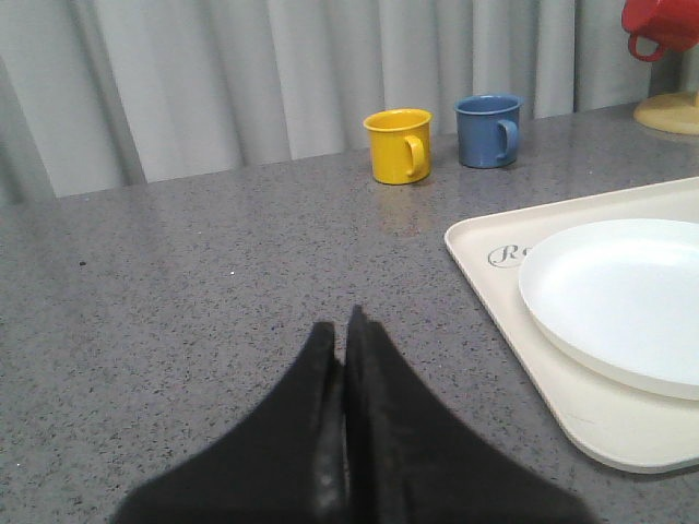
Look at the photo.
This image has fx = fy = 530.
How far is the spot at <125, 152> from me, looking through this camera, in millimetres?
It's 733 mm away.
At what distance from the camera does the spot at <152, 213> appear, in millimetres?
I'd estimate 631 mm.
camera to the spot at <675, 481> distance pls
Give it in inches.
The depth is 9.9 in.
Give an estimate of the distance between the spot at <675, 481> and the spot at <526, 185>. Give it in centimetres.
Close to 35.9 cm.
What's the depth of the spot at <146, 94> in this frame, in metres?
Looks like 0.677 m.
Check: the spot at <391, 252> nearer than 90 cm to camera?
Yes.
